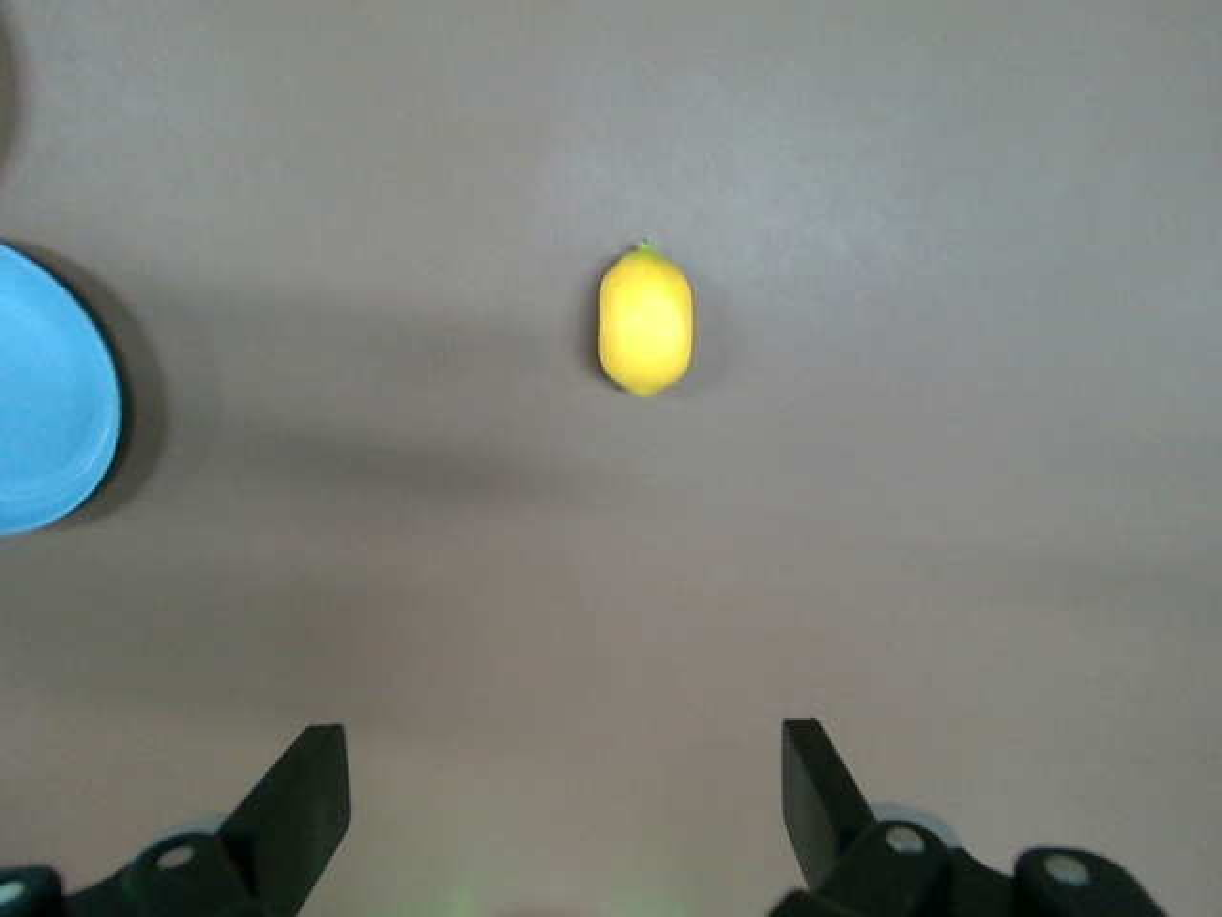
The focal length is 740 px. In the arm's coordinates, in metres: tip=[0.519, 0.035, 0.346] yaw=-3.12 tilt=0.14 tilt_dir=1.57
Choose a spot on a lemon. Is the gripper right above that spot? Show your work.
Lemon: pixel (642, 291)
Spot straight below the gripper: (595, 417)
Error right in the picture ≈ 0.029 m
Error up in the picture ≈ 0.085 m
Picture right, in the arm's axes = (cos(yaw), sin(yaw)) = (cos(-3.12), sin(-3.12)) = (-1.000, -0.022)
Picture up, in the arm's axes = (-sin(yaw), cos(yaw)) = (0.022, -1.000)
Move = error right × picture right + error up × picture up = 0.029 × (-1.000, -0.022) + 0.085 × (0.022, -1.000) = (-0.027, -0.086) m
New position = tip + move = (0.519, 0.035) + (-0.027, -0.086) = (0.492, -0.051) m
Distance to move = √((-0.027)² + (-0.086)²) = 0.090 m
Lined up (within 0.02 m)? 0.090 ≥ 0.02, so no
